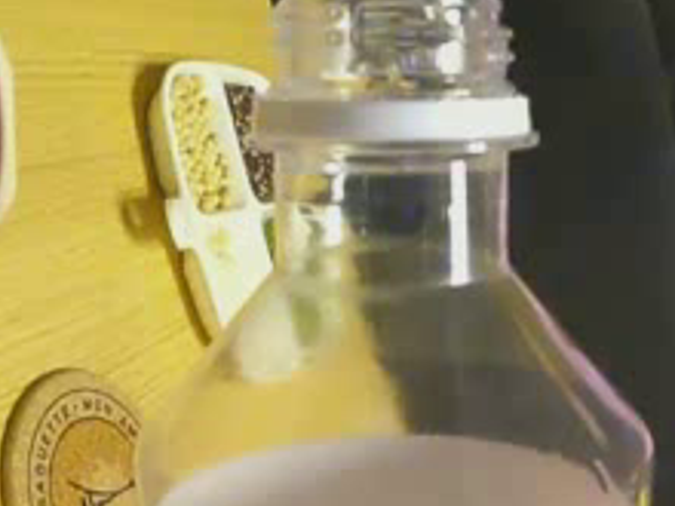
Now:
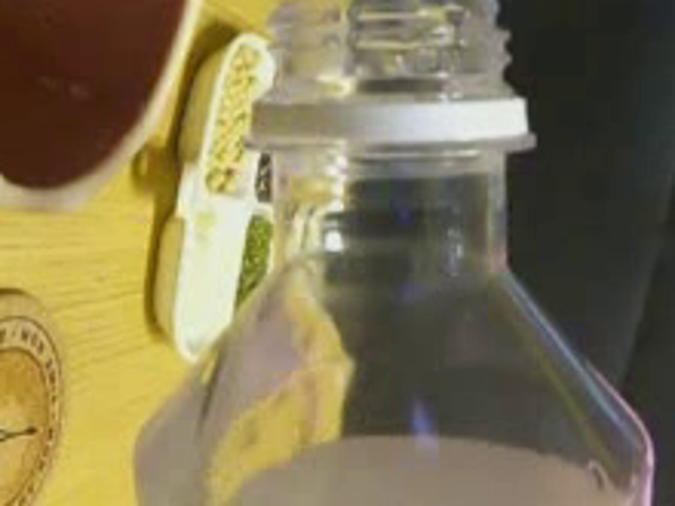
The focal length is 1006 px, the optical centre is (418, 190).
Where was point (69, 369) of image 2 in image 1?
[143, 420]
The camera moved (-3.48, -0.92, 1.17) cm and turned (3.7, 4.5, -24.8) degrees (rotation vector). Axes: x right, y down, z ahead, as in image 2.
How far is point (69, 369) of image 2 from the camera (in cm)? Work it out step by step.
Same point in image 1: (143, 420)
Lens distortion: too large to triangulate
Depth ≈ 29.4 cm
